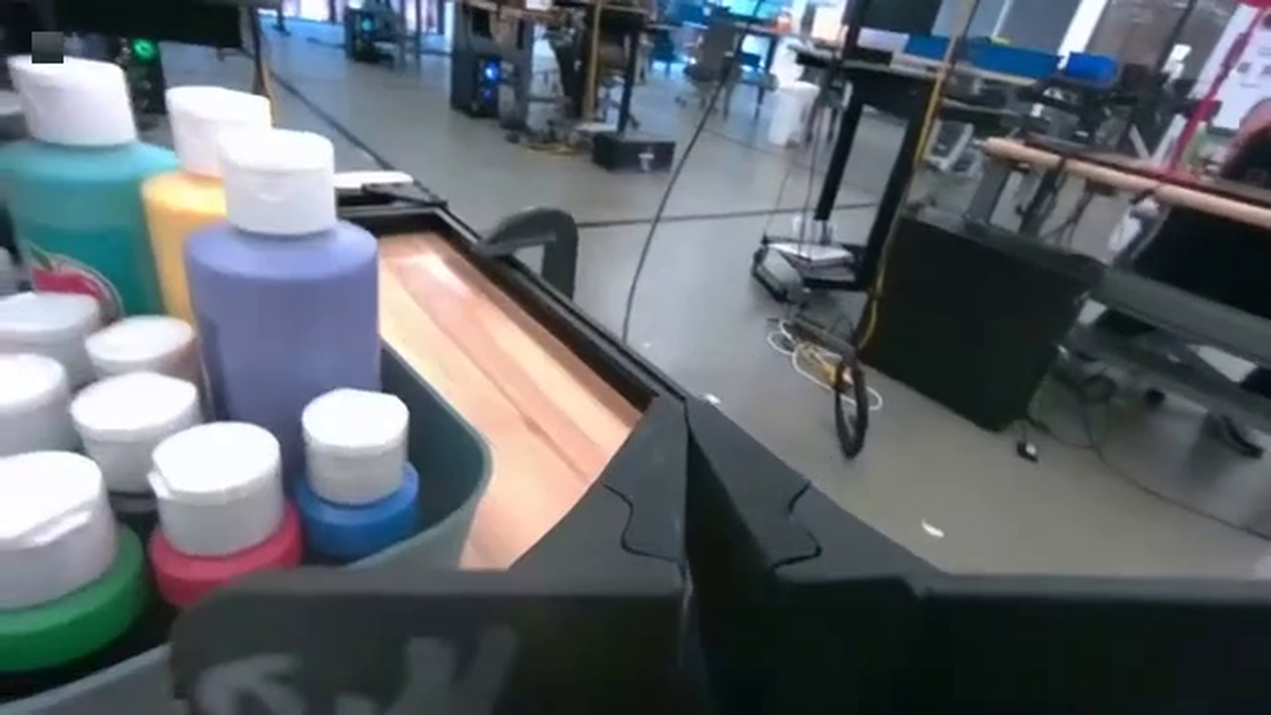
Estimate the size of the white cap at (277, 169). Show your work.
Physical size ≈ 2.8 cm
Edge pixels: (275, 130), (281, 235)
Apparent size = √((281 - 275)² + (235 - 130)²) = 105 px
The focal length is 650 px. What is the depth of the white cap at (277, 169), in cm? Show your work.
Depth = focal length × physical size / apparent size = 650 × 2.8 / 105 = 17.3 cm
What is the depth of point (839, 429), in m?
1.929
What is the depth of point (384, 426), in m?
0.174
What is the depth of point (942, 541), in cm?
161.5
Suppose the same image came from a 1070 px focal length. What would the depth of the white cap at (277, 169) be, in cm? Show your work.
Depth = focal length × physical size / apparent size = 1070 × 2.8 / 105 = 28.5 cm
